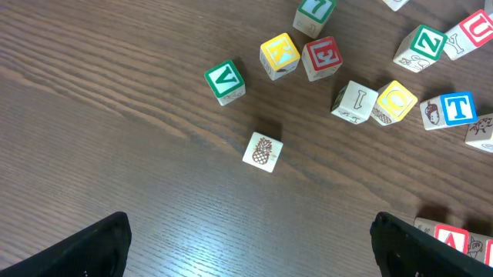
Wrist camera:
**As seen in the picture, which way should the gripper move horizontally to make room between itself and the block near x=280, y=54? Format: JSON**
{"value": "left"}

**The yellow cube near x=396, y=102 is the goal: which vertical direction on screen gets the block near x=280, y=54 there? Format: JSON**
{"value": "down"}

**Moving the block near x=280, y=54 horizontally to reach the yellow cube near x=396, y=102: right or left? Format: JSON**
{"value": "right"}

**Is it true that advancing the gripper 14cm would make its fingertips overshoot the block near x=280, y=54? Format: JSON**
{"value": false}

